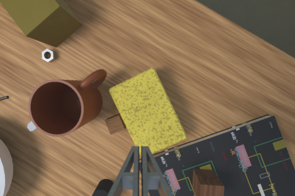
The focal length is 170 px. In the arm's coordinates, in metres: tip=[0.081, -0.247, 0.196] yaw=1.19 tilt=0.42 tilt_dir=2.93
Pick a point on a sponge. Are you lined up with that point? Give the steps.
Sponge: pixel (147, 112)
Going straight down, the gripper lands at: (147, 116)
Offset right in the picture ~ 0.002 m
Offset up in the picture ~ 0.006 m
Picture right, in the arm's axes = (cos(yaw), sin(yaw)) = (cos(1.19), sin(1.19)) = (0.372, 0.928)
Picture up, in the arm's axes = (-sin(yaw), cos(yaw)) = (-0.928, 0.372)
Move = offset right * picture right + offset up * picture up = 0.002 * (0.372, 0.928) + 0.006 * (-0.928, 0.372) = (-0.005, 0.004) m
Target = tip + move = (0.081, -0.247) + (-0.005, 0.004) = (0.076, -0.243) m
Distance to move = sqrt((-0.005)**2 + 0.004**2) = 0.006 m
Lined up (within 0.02 m)? 0.006 < 0.02, so yes
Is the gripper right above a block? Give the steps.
Block: pixel (115, 124)
Going straight down, the gripper lands at: (147, 116)
Offset right in the picture ~ -0.049 m
Offset up in the picture ~ -0.015 m
Picture right, in the arm's axes = (cos(yaw), sin(yaw)) = (cos(1.19), sin(1.19)) = (0.372, 0.928)
Picture up, in the arm's axes = (-sin(yaw), cos(yaw)) = (-0.928, 0.372)
Move = offset right * picture right + offset up * picture up = -0.049 * (0.372, 0.928) + (-0.015) * (-0.928, 0.372) = (-0.004, -0.051) m
Target = tip + move = (0.081, -0.247) + (-0.004, -0.051) = (0.077, -0.298) m
Distance to move = sqrt((-0.004)**2 + (-0.051)**2) = 0.051 m
Lined up (within 0.02 m)? 0.051 >= 0.02, so no
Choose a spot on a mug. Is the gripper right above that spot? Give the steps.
Mug: pixel (64, 104)
Going straight down, the gripper lands at: (147, 116)
Offset right in the picture ~ -0.141 m
Offset up in the picture ~ 0.014 m
Picture right, in the arm's axes = (cos(yaw), sin(yaw)) = (cos(1.19), sin(1.19)) = (0.372, 0.928)
Picture up, in the arm's axes = (-sin(yaw), cos(yaw)) = (-0.928, 0.372)
Move = offset right * picture right + offset up * picture up = -0.141 * (0.372, 0.928) + 0.014 * (-0.928, 0.372) = (-0.065, -0.126) m
Target = tip + move = (0.081, -0.247) + (-0.065, -0.126) = (0.016, -0.373) m
Distance to move = sqrt((-0.065)**2 + (-0.126)**2) = 0.142 m
Lined up (within 0.02 m)? 0.142 >= 0.02, so no
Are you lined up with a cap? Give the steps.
Cap: pixel (103, 188)
Going straight down, the gripper lands at: (147, 116)
Offset right in the picture ~ -0.069 m
Offset up in the picture ~ -0.117 m
Picture right, in the arm's axes = (cos(yaw), sin(yaw)) = (cos(1.19), sin(1.19)) = (0.372, 0.928)
Picture up, in the arm's axes = (-sin(yaw), cos(yaw)) = (-0.928, 0.372)
Move = offset right * picture right + offset up * picture up = -0.069 * (0.372, 0.928) + (-0.117) * (-0.928, 0.372) = (0.083, -0.108) m
Target = tip + move = (0.081, -0.247) + (0.083, -0.108) = (0.164, -0.355) m
Distance to move = sqrt(0.083**2 + (-0.108)**2) = 0.136 m
Lined up (within 0.02 m)? 0.136 >= 0.02, so no
